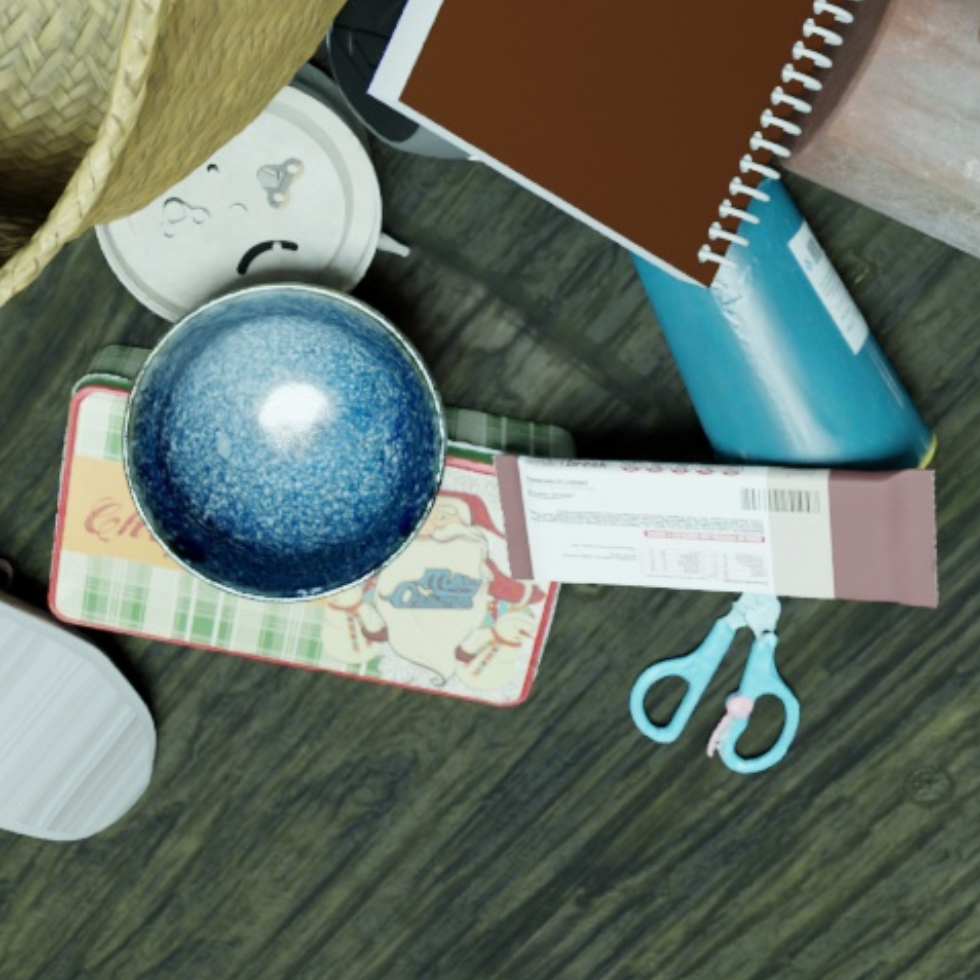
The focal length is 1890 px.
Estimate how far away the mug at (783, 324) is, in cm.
69.5
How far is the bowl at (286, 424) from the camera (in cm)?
68.9
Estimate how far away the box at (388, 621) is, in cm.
76.4
